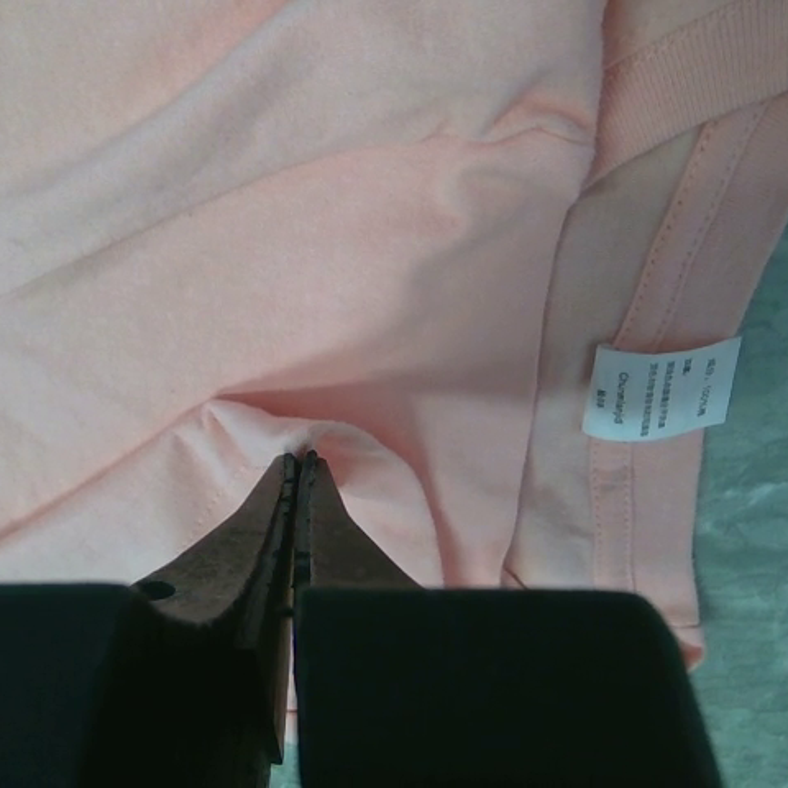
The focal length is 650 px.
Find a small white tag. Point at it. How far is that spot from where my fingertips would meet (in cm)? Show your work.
Where the fingertips would meet: pixel (300, 470), depth ≈ 14.9 cm
Small white tag: pixel (647, 394), depth ≈ 16.1 cm
Forward = object depth - fingertip depth = 16.1 - 14.9 = 1.2 cm
Right of the fingertips ≈ 8.7 cm
Down from the fingertips ≈ -1.7 cm
Distance = √(forward² + right² + down²) = √(1.2² + 8.7² + (-1.7)²) = 8.9 cm
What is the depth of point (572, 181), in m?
0.144
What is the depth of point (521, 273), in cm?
15.8
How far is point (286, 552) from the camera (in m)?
0.093
